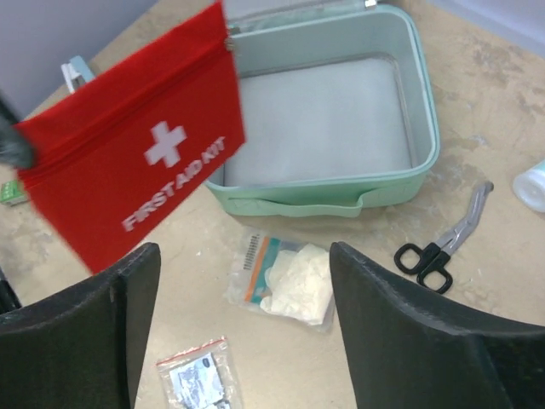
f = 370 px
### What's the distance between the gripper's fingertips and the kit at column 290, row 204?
26.5 centimetres

